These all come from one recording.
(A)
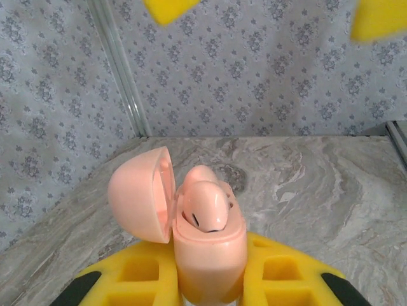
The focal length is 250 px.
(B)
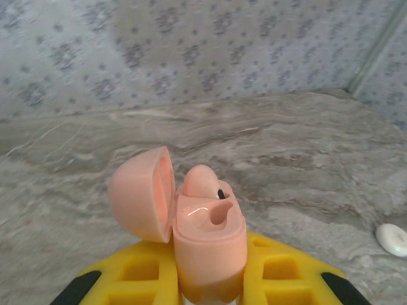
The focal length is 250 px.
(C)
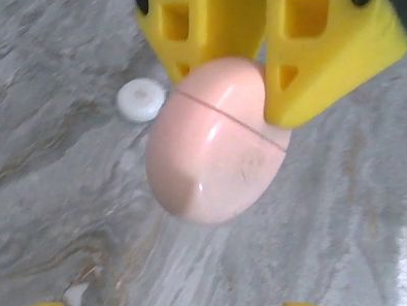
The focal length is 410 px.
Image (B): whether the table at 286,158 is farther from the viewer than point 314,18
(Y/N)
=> N
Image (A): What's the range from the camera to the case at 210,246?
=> Estimated at 6.0 cm.
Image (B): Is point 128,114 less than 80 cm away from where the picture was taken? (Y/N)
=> Y
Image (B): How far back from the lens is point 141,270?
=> Somewhere near 7.1 cm.
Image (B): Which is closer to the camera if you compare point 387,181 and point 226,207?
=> point 226,207
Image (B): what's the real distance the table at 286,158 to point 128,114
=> My estimate is 32.2 cm.
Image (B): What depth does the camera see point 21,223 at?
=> Its depth is about 29.7 cm.
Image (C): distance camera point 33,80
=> About 45.3 cm from the camera.
